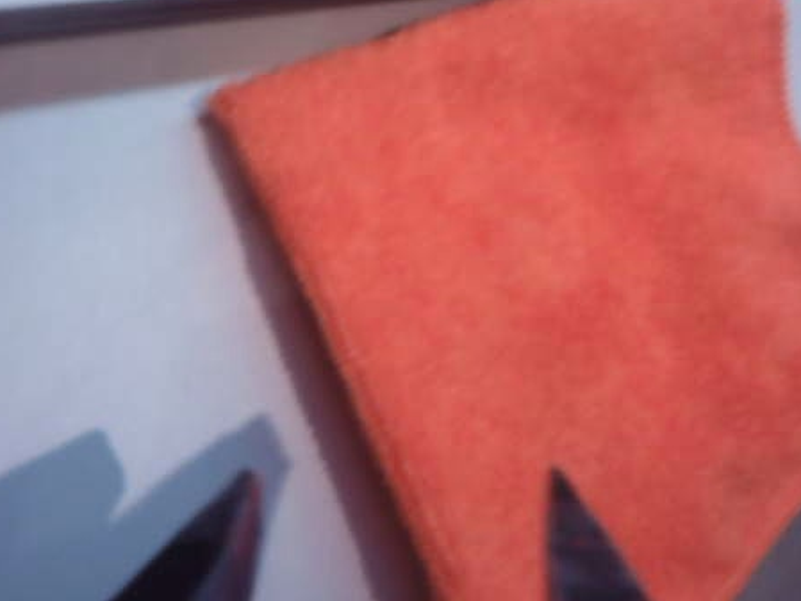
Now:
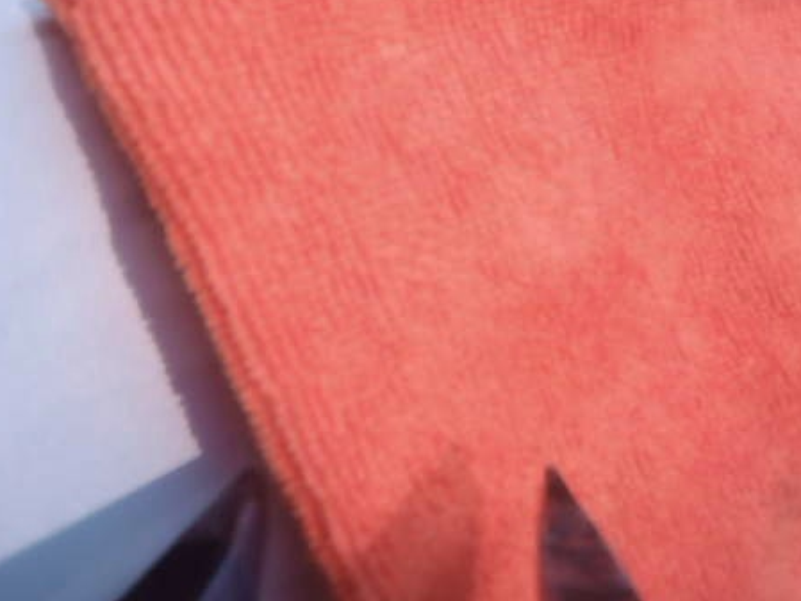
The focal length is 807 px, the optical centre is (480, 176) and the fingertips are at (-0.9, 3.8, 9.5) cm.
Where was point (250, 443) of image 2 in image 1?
[345, 401]
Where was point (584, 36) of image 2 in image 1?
[574, 122]
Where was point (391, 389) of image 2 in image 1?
[439, 372]
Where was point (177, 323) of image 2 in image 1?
[291, 321]
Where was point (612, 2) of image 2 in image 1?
[595, 97]
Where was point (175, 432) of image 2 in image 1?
[284, 394]
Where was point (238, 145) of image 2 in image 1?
[337, 201]
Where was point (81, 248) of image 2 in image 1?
[221, 267]
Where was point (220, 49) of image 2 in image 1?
[325, 135]
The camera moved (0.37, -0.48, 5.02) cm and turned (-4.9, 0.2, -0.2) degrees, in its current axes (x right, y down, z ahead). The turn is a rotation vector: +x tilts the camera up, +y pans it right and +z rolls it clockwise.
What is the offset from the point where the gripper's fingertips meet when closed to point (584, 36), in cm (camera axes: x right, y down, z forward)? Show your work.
Match in image 1: (574, 122)
Lens distortion: small
Without the rotation = (574, 122) rotated by (4.9, -0.2, 0.2) degrees = (572, 52)
Shift in y = 52 - 36 = 16 px
Pixels from centre = 52 - 176 = -124 px
Depth = (focal length * move down - pixels from centre * move ahead) / shift = (807 * (-0.48) - (-124) * 5.02) / 16 = (-387.36 - (-622.48)) / 16 = 235.12 / 16 = 14.7 cm
Right of the camera = (x - centre x) * depth / focal length = (584 - 480) * 14.7 / 807 = 1.9 cm
Down from the camera = (y - centre y) * depth / focal length = (36 - 176) * 14.7 / 807 = -2.6 cm
From the fingertips = (right, down, depth) - fingertips = (1.9, -2.6, 14.7) - (-0.9, 3.8, 9.5) = (2.8, -6.4, 5.2) cm
Between the fingers? no
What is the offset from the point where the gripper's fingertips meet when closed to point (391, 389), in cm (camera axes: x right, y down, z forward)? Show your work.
Match in image 1: (439, 372)
Lens distortion: small
Without the rotation = (439, 372) rotated by (4.9, -0.2, 0.2) degrees = (436, 300)
Shift in y = 300 - 389 = -89 px
Pixels from centre = 300 - 176 = 124 px
Depth = (focal length * move down - pixels from centre * move ahead) / shift = (807 * (-0.48) - 124 * 5.02) / (-89) = (-387.36 - 622.48) / (-89) = -1009.84 / (-89) = 11.3 cm
Right of the camera = (x - centre x) * depth / focal length = (391 - 480) * 11.3 / 807 = -1.2 cm
Down from the camera = (y - centre y) * depth / focal length = (389 - 176) * 11.3 / 807 = 3.0 cm
From the fingertips = (right, down, depth) - fingertips = (-1.2, 3.0, 11.3) - (-0.9, 3.8, 9.5) = (-0.3, -0.8, 1.8) cm
Between the fingers? no
